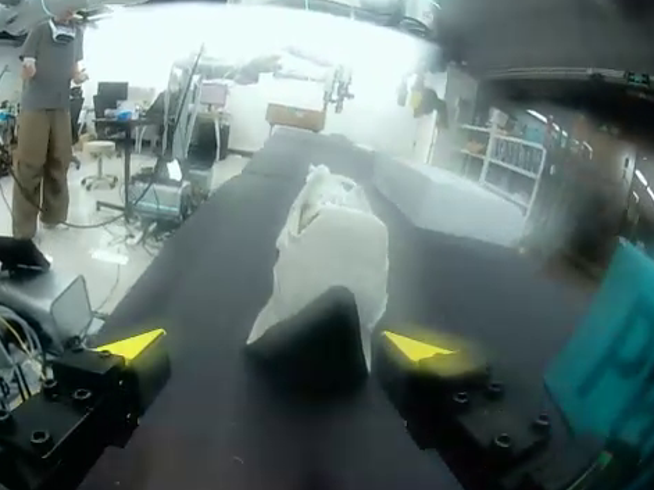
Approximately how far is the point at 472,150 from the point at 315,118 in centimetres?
262.9

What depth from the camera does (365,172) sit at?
1043mm

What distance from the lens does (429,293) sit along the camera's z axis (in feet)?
1.10

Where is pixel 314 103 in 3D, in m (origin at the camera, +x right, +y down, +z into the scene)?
(-0.135, -2.175, 4.163)

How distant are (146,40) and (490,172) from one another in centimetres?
570.7

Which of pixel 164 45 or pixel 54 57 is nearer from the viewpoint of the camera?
pixel 54 57

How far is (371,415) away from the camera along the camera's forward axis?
171mm

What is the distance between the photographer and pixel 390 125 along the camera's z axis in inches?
179.49

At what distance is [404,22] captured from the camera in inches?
21.79

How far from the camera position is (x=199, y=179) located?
2.29m

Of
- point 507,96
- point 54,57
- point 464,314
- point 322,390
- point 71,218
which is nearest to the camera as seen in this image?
point 322,390

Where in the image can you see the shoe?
(317, 344)

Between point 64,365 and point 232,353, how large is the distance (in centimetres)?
14.7

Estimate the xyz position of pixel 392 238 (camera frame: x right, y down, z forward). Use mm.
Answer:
(110, -11, 484)

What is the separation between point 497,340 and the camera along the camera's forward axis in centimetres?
27.3

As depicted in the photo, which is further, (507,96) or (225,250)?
(507,96)

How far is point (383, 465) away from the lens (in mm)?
136

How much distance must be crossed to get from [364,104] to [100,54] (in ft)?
14.94
